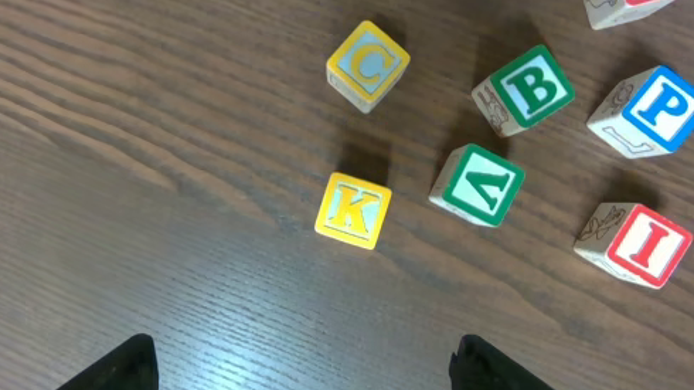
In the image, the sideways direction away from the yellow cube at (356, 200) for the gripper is left.
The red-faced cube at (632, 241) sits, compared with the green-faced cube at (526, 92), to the right in the photo.
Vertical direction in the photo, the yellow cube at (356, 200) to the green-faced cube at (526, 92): up.
